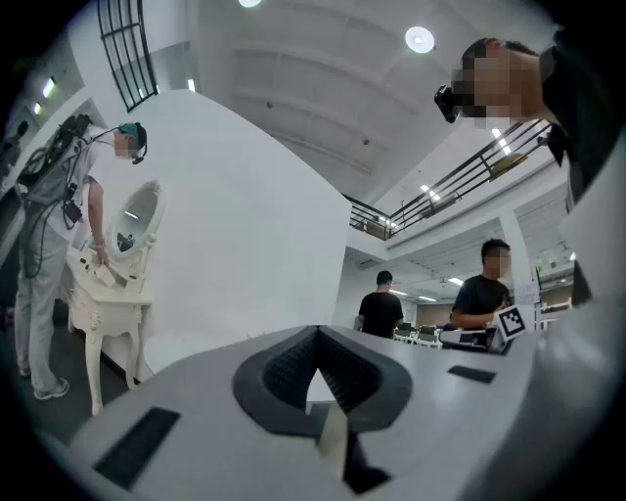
farther from camera: the point at x=409, y=290 or the point at x=297, y=259? Reply in plain English.
Answer: Of the point at x=409, y=290 and the point at x=297, y=259, the one farther from the camera is the point at x=409, y=290.
The point at x=228, y=270 — depth? Reply in plain English.
Answer: The distance between the lens and the point at x=228, y=270 is 0.89 metres.
Checking: how far is the point at x=354, y=250 from my camera right now? Reply in plain English.
Answer: The estimated depth of the point at x=354, y=250 from the camera is 3.00 metres.
Quick one: depth of the point at x=354, y=123? Reply in plain English.
Answer: Relative to the camera, the point at x=354, y=123 sits at a depth of 3.66 metres.
Under 7 metres from the camera, the point at x=290, y=125? True or false?
Answer: true
Please report the distance between the lens and the point at x=348, y=185. Reply in plain English.
Answer: The point at x=348, y=185 lies at roughly 5.89 metres from the camera.
